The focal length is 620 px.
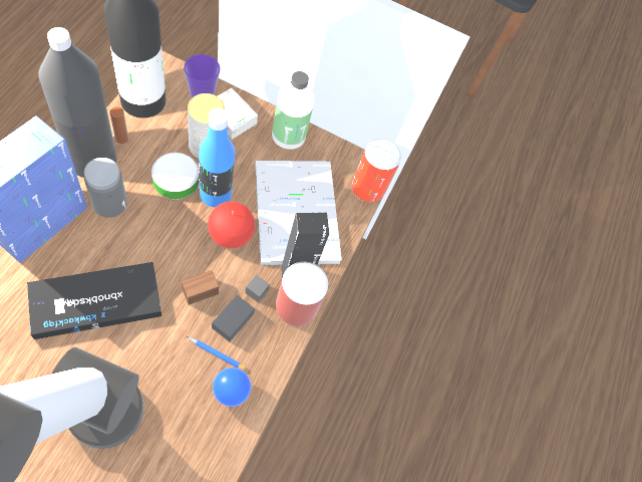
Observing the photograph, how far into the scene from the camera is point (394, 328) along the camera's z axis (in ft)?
6.44

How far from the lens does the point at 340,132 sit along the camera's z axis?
1701mm

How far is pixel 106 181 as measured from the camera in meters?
1.01

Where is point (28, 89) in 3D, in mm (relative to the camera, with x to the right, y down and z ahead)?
(-1019, -526, 2134)

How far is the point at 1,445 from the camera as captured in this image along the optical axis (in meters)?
0.48

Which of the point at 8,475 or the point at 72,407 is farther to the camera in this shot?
the point at 72,407

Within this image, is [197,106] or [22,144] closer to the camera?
[22,144]

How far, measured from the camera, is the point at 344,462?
5.757ft

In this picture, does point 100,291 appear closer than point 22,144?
No

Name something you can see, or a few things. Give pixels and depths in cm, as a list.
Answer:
- pen (218, 353): 101.2 cm
- can (375, 170): 110.6 cm
- bottle (293, 111): 112.7 cm
- box (92, 300): 100.0 cm

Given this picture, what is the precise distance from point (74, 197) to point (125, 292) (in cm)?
18.8

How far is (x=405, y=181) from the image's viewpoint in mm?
2225

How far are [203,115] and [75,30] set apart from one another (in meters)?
1.50

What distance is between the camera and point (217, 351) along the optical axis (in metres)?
1.01

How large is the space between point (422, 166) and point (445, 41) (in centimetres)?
96.7

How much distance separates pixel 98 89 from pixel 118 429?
520 millimetres

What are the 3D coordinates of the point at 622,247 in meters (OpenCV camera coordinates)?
(1.069, 0.023, 2.251)

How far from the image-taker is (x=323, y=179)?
1.19 meters
